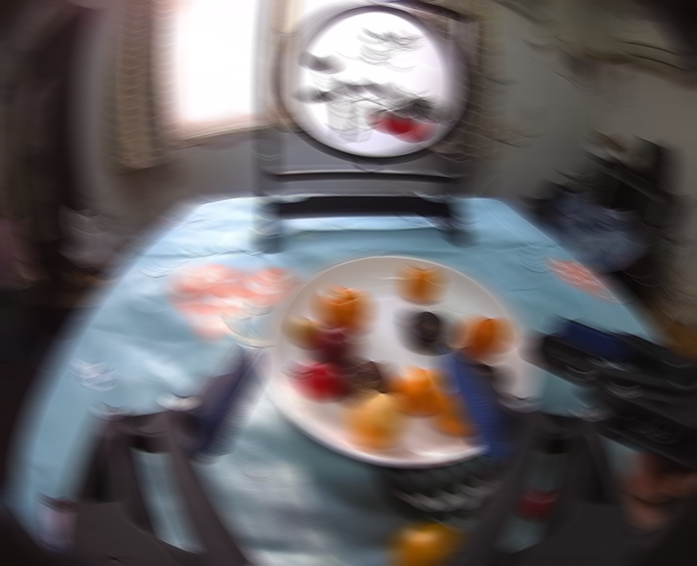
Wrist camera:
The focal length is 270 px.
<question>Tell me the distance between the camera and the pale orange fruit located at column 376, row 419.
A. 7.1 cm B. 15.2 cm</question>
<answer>B.</answer>
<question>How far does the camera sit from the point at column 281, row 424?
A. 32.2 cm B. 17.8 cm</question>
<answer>B.</answer>
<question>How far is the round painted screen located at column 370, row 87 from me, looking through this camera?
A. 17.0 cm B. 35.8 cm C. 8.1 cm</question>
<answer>B.</answer>
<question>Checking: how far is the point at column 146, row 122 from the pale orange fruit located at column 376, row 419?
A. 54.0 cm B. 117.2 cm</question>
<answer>B.</answer>
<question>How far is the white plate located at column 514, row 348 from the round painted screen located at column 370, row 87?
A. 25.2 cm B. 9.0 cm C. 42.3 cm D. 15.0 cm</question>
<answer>C.</answer>
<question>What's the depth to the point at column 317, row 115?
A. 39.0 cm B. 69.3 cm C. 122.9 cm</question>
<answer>A.</answer>
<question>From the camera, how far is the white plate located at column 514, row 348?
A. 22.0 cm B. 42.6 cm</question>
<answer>A.</answer>
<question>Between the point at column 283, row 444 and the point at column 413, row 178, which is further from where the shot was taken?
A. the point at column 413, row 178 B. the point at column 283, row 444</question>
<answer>A.</answer>
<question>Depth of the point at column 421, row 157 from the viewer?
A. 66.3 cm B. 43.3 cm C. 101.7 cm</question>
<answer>C.</answer>
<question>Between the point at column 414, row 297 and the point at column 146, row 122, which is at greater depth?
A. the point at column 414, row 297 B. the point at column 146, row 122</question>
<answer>B.</answer>
